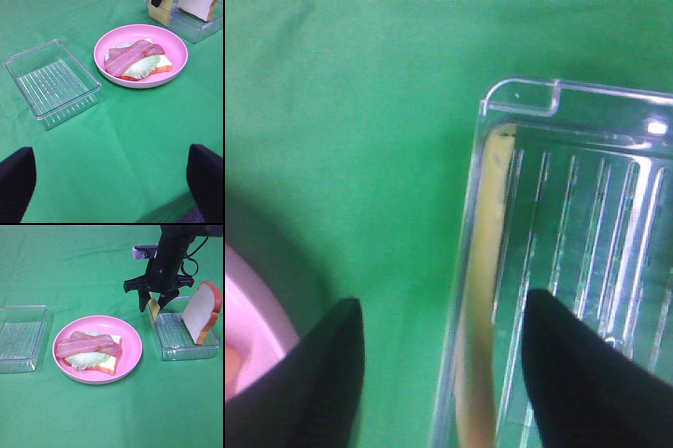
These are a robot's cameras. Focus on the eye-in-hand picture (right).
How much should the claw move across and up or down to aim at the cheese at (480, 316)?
0.01 metres to the right, then 0.01 metres up
